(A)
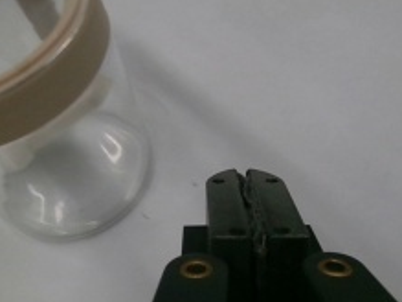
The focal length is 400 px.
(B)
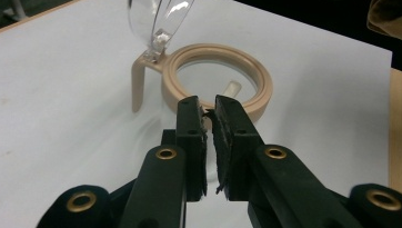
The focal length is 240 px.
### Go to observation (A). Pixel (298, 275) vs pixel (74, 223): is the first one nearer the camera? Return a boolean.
true

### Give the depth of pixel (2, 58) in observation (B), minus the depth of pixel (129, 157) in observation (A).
9.5 centimeters

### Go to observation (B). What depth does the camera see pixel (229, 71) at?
~19.9 centimeters

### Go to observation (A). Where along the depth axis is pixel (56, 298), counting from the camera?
~16.5 centimeters

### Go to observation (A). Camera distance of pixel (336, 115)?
~20.2 centimeters

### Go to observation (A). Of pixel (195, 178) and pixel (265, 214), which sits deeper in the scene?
pixel (195, 178)

